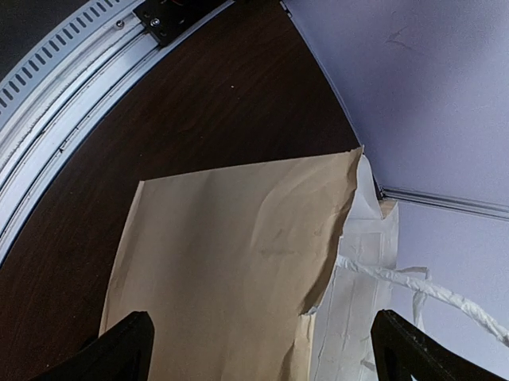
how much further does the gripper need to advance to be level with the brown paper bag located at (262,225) 7.9 centimeters.
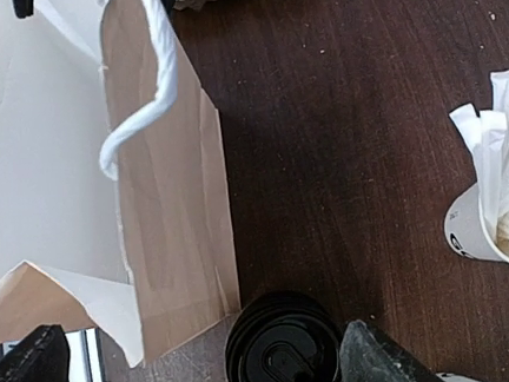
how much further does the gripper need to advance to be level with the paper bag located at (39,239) 10.1 centimeters.
